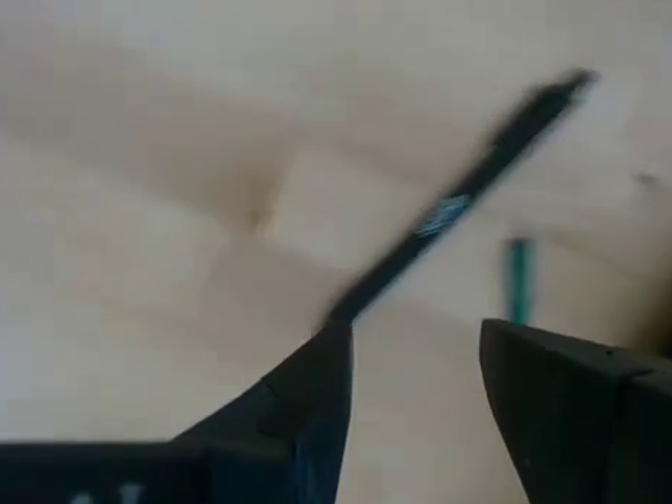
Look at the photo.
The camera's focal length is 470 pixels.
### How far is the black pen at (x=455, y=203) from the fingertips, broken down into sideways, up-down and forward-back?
0.7 inches to the right, 0.4 inches up, 3.5 inches forward

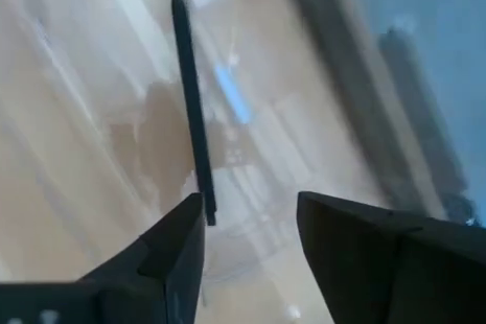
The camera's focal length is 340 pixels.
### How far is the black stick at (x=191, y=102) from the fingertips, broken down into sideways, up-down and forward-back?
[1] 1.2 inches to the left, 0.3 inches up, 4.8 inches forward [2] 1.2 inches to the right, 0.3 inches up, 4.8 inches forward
1

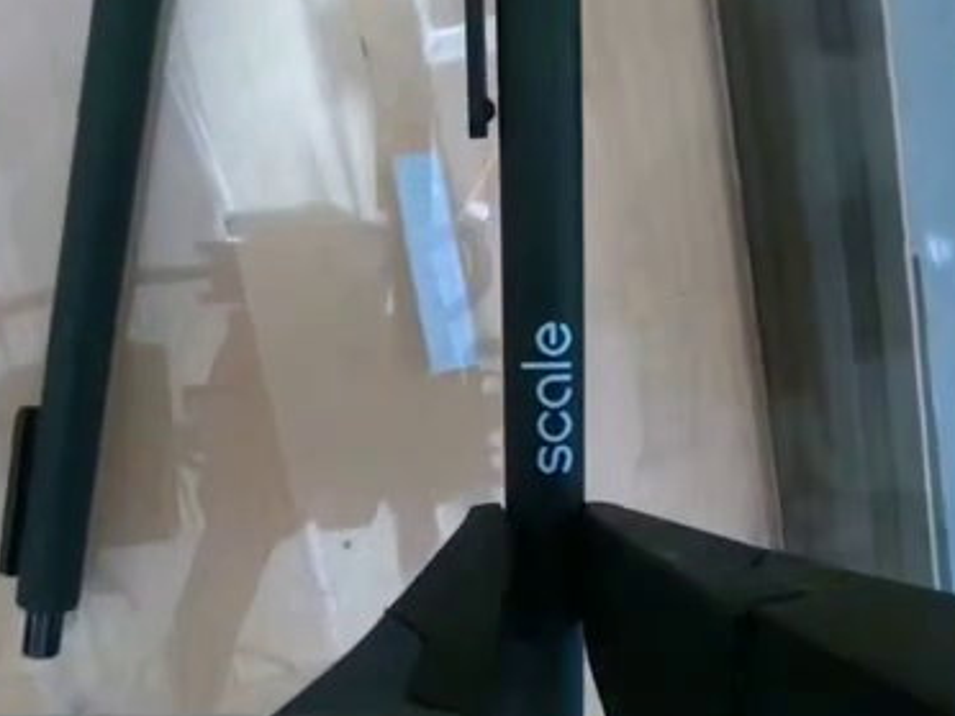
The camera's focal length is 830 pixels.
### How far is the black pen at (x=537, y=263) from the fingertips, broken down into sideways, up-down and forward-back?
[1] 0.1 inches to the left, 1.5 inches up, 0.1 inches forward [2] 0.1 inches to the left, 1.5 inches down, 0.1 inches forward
1

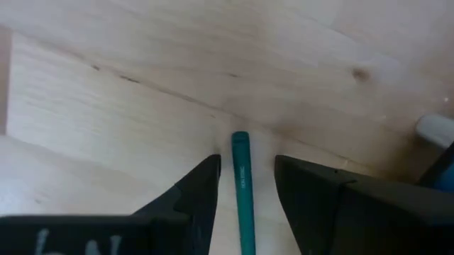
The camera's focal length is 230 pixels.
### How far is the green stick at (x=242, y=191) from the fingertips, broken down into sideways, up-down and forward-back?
0.2 inches to the left, 0.5 inches down, 0.1 inches back

